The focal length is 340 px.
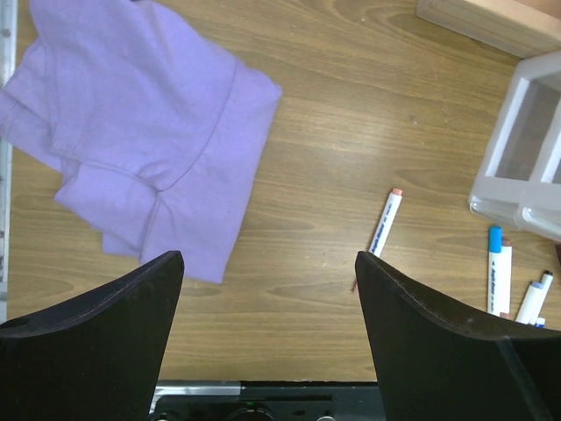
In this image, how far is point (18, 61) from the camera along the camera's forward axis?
0.901ft

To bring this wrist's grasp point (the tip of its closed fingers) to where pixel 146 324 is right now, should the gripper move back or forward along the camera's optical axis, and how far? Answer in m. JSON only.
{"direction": "back", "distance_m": 0.038}

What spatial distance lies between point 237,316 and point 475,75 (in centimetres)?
35.7

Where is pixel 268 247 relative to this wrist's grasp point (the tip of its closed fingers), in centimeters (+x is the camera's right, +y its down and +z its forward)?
(-0.8, 1.5, 20.1)

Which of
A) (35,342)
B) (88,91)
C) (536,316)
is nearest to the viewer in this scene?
(35,342)

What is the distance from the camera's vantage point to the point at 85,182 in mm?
280

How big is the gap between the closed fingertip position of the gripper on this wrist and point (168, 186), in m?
0.17

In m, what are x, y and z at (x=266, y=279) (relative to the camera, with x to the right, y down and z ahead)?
(-0.016, 0.067, 0.356)

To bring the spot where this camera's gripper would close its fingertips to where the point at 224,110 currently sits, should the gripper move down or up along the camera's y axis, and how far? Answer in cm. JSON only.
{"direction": "up", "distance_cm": 10.3}

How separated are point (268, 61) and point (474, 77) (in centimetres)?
22.2

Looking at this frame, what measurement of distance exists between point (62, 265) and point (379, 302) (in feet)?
1.01

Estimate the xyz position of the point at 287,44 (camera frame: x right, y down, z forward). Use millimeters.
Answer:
(5, -158, 316)

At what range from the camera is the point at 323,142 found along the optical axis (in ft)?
1.12

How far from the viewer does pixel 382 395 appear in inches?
4.48

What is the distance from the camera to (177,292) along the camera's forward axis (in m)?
0.14

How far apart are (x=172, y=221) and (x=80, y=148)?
92 mm

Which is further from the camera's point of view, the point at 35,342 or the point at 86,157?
the point at 86,157

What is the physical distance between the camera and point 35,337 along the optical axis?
0.06 m

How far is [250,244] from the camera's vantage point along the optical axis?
1.132 ft

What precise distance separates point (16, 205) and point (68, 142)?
3.21 inches

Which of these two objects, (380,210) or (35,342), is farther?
(380,210)

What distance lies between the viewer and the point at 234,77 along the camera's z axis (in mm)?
273

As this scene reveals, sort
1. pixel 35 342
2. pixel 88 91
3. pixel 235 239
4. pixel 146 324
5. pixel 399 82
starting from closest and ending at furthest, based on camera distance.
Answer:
1. pixel 35 342
2. pixel 146 324
3. pixel 88 91
4. pixel 235 239
5. pixel 399 82

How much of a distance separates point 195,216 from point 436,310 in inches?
9.44

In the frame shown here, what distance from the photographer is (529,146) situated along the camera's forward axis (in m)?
0.35

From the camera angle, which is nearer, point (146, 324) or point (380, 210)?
point (146, 324)

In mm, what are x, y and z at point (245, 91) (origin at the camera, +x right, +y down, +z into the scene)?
(-30, -100, 278)
